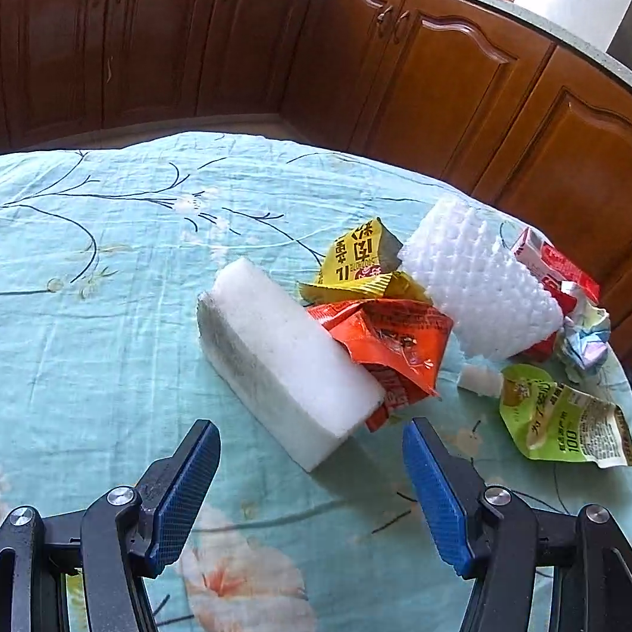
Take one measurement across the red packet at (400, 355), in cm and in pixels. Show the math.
Real span ≈ 4.7 cm
Opposite edges: (371, 299), (422, 398)
Apparent span = √((422 - 371)² + (398 - 299)²) = 111 px
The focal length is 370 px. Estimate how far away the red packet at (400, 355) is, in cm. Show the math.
Distance from the camera = focal length × real span / apparent span = 370 × 4.7 / 111 = 15.7 cm
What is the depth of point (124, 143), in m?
1.045
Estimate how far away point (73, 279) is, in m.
0.173
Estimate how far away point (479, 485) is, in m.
0.079
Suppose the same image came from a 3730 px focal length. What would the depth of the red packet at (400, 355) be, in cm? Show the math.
Distance from the camera = focal length × real span / apparent span = 3730 × 4.7 / 111 = 157.9 cm
